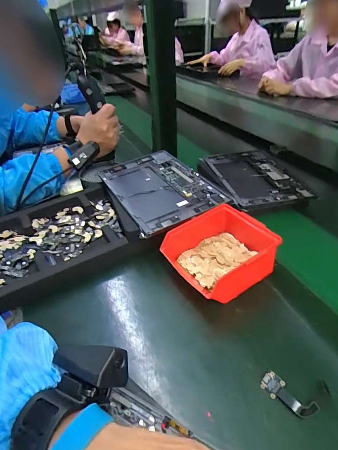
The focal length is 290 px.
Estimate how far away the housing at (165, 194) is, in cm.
56.4
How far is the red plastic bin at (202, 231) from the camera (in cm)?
43.8
